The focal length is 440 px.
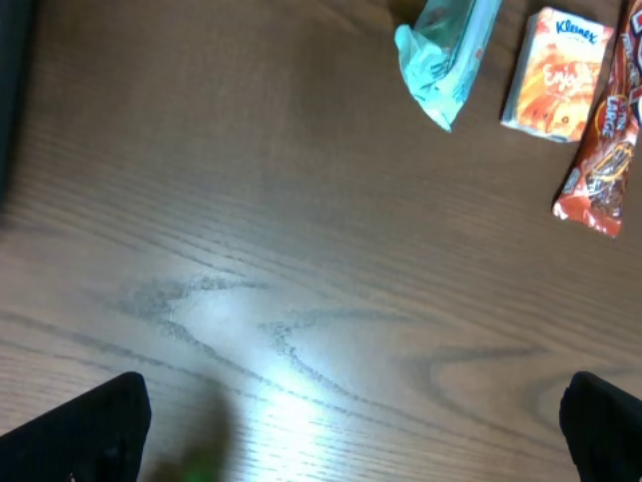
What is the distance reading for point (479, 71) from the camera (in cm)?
29.4

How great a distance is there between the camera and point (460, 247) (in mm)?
315

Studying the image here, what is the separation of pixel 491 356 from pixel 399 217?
0.135 meters

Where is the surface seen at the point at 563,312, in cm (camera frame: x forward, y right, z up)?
(32.8, 19.2, -5.7)

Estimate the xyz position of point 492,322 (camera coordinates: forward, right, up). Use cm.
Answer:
(32.7, 13.3, -6.3)

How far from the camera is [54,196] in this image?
0.297m

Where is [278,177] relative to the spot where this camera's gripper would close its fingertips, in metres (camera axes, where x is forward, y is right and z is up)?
(0.206, -0.035, 0.077)

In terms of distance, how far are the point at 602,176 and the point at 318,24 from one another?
8.77 inches

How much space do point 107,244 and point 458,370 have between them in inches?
10.67

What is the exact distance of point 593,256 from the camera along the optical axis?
0.321 metres

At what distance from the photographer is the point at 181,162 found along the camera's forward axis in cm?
29.6

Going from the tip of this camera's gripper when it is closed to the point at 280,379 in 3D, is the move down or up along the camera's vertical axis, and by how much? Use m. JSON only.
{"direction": "down", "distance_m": 0.069}

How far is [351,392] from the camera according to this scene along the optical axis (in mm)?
331

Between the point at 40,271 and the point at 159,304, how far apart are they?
80 mm

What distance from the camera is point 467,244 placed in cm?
31.5

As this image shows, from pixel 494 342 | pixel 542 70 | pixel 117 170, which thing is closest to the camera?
pixel 542 70

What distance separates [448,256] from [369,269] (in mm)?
60

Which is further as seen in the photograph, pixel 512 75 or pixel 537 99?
pixel 512 75

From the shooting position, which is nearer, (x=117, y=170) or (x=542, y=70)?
(x=542, y=70)

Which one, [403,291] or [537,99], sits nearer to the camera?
[537,99]

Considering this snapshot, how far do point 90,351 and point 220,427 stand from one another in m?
0.107

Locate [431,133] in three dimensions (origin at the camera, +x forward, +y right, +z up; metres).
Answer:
(0.300, 0.078, 0.076)

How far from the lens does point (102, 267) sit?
12.05 inches

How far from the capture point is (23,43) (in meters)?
0.275

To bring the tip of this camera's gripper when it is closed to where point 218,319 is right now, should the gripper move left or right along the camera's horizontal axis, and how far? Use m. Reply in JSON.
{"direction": "left", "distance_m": 0.079}

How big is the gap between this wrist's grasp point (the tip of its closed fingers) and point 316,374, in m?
0.242

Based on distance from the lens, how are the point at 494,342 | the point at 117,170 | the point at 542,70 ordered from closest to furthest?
1. the point at 542,70
2. the point at 117,170
3. the point at 494,342
